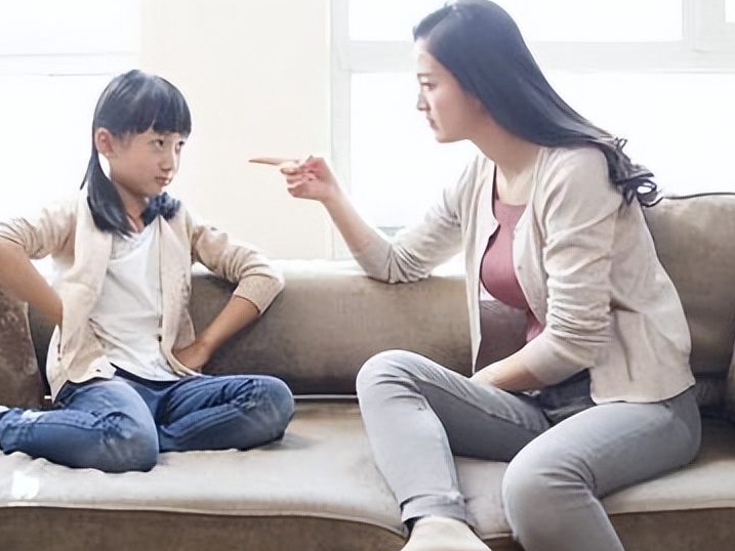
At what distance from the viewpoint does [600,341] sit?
67.3 inches

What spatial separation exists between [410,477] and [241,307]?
2.04 feet

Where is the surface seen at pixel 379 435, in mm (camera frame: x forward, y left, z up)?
(1630, -18, -238)

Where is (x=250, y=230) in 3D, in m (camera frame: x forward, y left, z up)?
(2.54, 0.27, 0.10)

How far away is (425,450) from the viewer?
1.58 metres

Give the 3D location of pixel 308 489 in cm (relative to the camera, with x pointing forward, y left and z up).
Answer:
(153, 8, -30)

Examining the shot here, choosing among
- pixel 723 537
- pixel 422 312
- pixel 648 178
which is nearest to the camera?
pixel 723 537

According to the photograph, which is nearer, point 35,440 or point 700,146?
point 35,440

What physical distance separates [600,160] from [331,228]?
3.01ft

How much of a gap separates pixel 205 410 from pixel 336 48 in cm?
116

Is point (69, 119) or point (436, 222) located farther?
point (69, 119)

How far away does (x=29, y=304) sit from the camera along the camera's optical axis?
2.06 meters

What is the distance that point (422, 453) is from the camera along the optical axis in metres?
1.57

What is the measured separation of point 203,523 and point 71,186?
153 centimetres

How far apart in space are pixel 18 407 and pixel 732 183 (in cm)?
177

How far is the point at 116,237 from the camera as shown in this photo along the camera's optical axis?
78.6 inches

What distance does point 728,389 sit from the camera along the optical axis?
192cm

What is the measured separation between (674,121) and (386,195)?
2.41 feet

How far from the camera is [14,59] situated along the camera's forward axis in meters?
2.72

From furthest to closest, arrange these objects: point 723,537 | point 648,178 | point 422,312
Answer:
point 422,312 > point 648,178 > point 723,537

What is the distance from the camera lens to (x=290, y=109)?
253 cm

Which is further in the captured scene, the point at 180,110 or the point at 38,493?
the point at 180,110

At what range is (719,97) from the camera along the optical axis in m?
2.75
